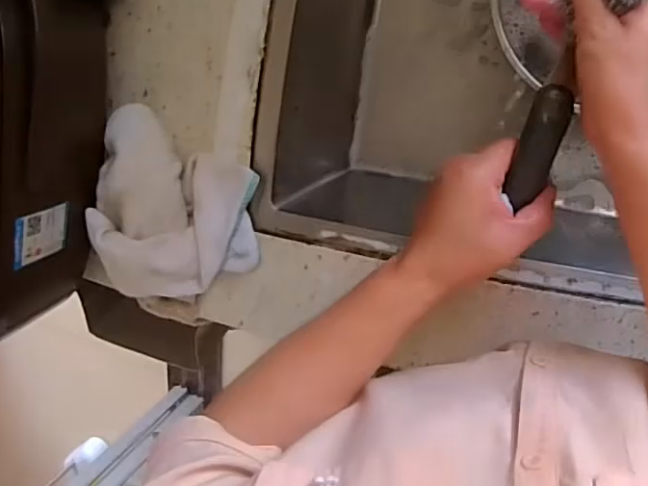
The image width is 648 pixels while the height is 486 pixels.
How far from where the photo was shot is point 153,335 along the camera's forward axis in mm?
823

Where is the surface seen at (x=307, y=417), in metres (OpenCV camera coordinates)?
(-0.014, 0.113, 0.374)

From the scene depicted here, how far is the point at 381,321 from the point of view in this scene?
376mm

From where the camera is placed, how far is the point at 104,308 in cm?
78.7

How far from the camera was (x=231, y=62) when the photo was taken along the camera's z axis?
480mm

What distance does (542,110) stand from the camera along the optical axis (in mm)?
331

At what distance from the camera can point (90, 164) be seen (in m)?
0.48

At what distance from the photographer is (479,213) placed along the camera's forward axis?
0.35 metres

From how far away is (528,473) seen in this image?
275mm

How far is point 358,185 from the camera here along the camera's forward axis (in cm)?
70.6

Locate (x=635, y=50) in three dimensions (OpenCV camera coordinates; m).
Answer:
(0.167, -0.104, 0.276)

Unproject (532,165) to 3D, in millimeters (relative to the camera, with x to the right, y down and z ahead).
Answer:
(128, -47, 345)
